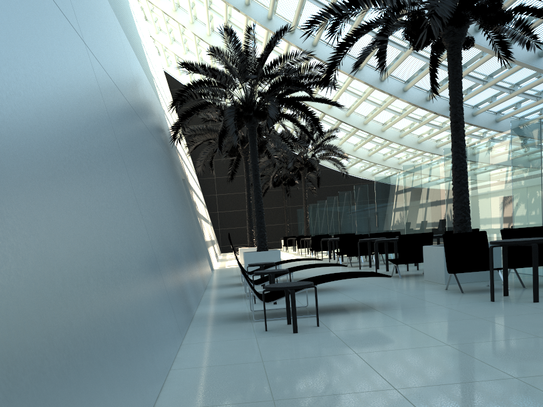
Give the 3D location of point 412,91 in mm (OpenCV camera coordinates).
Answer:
(5356, -4177, 22056)

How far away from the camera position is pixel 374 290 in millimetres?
9220

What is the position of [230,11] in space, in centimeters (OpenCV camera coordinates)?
(-175, -786, 2451)

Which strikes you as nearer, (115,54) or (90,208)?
(90,208)

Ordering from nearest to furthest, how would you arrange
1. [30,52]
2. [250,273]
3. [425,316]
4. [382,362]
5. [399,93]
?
[30,52] < [382,362] < [425,316] < [250,273] < [399,93]

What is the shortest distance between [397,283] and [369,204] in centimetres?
1072

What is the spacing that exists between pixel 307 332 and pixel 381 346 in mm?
1129

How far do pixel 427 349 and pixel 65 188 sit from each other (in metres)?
3.20

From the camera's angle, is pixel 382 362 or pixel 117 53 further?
pixel 117 53

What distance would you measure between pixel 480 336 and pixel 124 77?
6773mm

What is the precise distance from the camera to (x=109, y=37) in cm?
889

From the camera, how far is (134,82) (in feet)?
36.0

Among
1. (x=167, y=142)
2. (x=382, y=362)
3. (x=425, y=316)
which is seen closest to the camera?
(x=382, y=362)

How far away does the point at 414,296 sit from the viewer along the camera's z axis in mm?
8110

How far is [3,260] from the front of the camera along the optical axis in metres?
1.98

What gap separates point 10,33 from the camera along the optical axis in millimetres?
3217

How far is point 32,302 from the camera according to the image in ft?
6.88

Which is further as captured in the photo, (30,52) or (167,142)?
(167,142)

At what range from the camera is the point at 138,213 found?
5700 mm

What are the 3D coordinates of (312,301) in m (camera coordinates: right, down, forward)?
(0.65, 1.52, 8.41)

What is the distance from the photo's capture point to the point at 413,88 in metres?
22.1

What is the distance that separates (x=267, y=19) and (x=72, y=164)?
19321 mm

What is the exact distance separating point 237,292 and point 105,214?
6931mm
